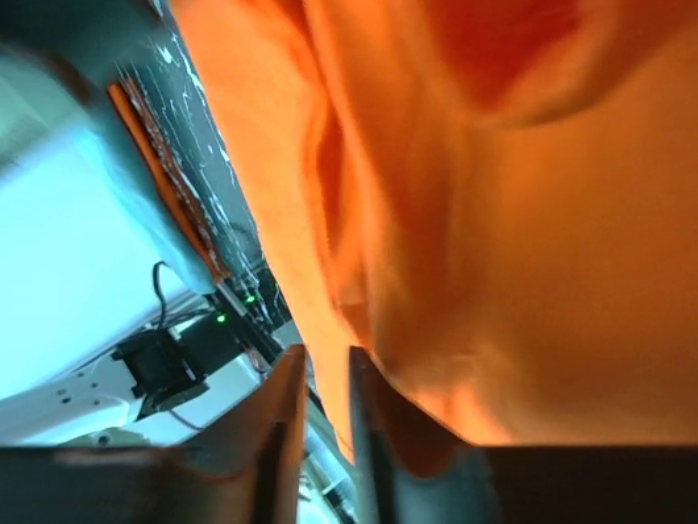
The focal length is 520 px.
| Euclidean distance to the orange cloth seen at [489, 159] from fingertips | 81 millimeters. |
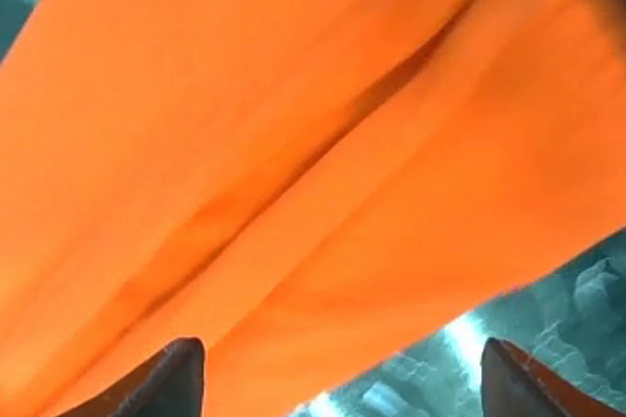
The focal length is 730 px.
| Euclidean distance to the orange cloth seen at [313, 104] from fingertips | 140 millimeters. |
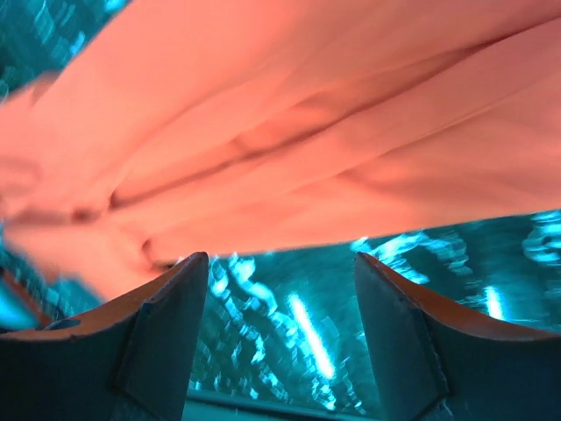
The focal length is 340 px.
| Euclidean distance to the orange cloth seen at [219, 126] from fingertips | 117 millimeters. |
